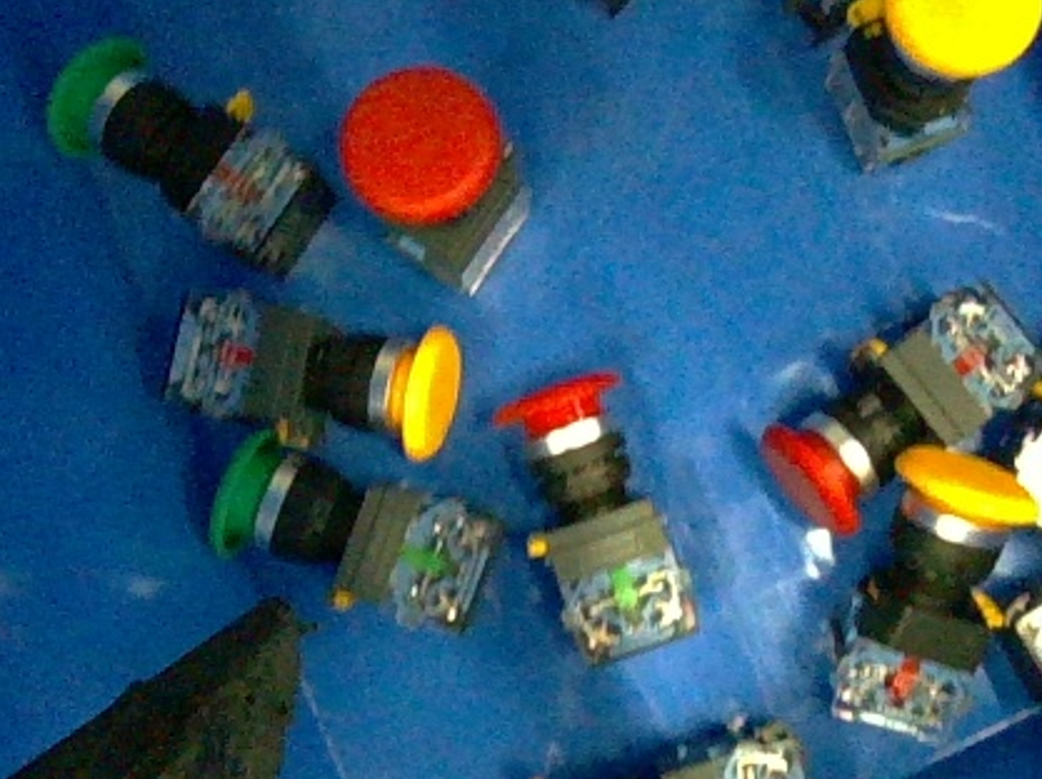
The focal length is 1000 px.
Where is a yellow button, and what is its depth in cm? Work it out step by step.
Position in the image: (973, 490)
Opposite edges: (897, 459), (1036, 515)
Size in the image = sqrt((1036 - 897)^2 + (515 - 459)^2) = 150 px
Real size ≈ 3.7 cm
Distance = focal length * real size / size in the image = 1000 * 3.7 / 150 = 24.7 cm
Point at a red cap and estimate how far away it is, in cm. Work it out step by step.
Position in the image: (423, 136)
Opposite edges: (364, 89), (476, 201)
Size in the image = sqrt((476 - 364)^2 + (201 - 89)^2) = 158 px
Real size ≈ 3.9 cm
Distance = focal length * real size / size in the image = 1000 * 3.9 / 158 = 24.7 cm
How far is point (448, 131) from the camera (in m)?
0.240
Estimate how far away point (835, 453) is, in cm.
27.1
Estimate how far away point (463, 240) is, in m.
0.278
